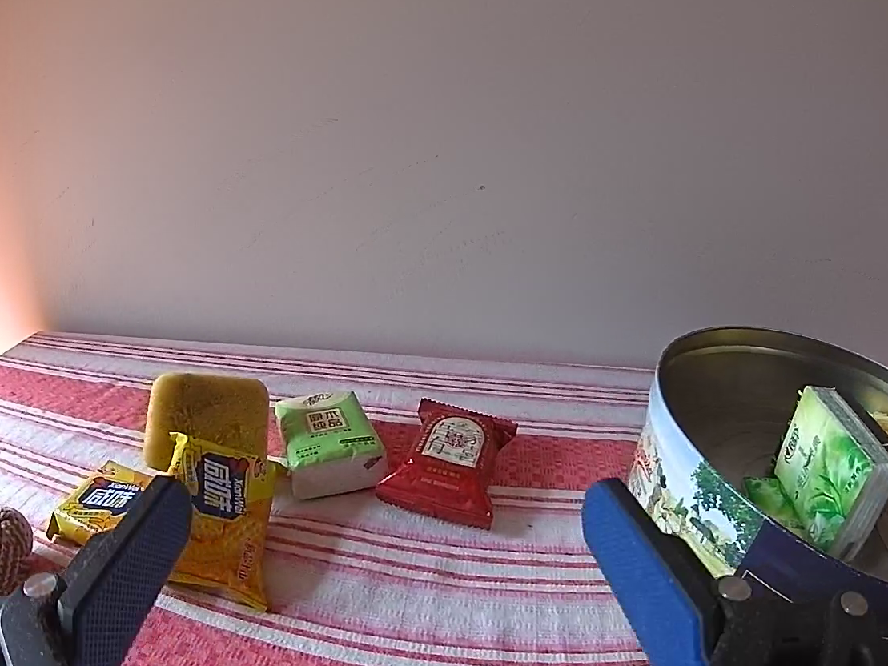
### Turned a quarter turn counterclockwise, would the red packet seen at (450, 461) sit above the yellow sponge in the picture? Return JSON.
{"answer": "yes"}

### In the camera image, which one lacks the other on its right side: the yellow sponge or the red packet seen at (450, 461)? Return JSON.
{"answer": "the red packet"}

